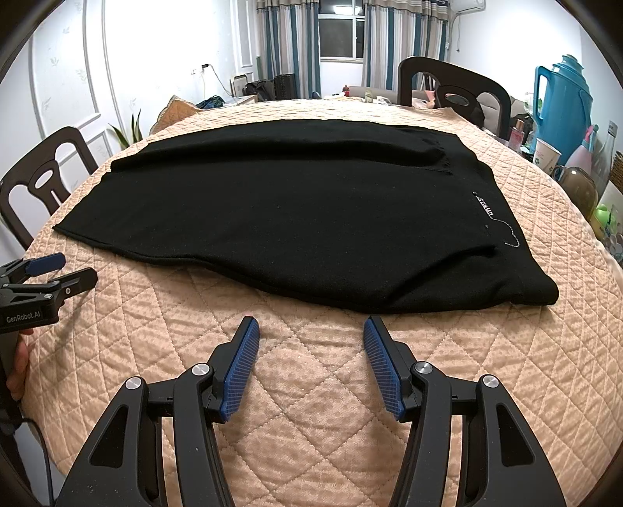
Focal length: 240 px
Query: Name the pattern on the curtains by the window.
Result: Vertical stripes
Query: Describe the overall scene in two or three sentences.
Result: A folded black garment lies across a table with a quilted peach cover in a bright, white-walled room. Two black gripper jaws reach in from the bottom edge, and another gripper with a hand near it is at the left. Dark chairs, a blue jug and other household items surround the table, with curtains and a window behind.
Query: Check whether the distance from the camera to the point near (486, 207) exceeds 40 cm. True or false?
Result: False.
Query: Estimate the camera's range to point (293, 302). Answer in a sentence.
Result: The z-distance from the camera to point (293, 302) is 13.4 cm.
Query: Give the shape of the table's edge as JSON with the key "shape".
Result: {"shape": "rounded"}
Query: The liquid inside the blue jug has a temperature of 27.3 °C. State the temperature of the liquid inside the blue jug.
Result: 27.3 °C
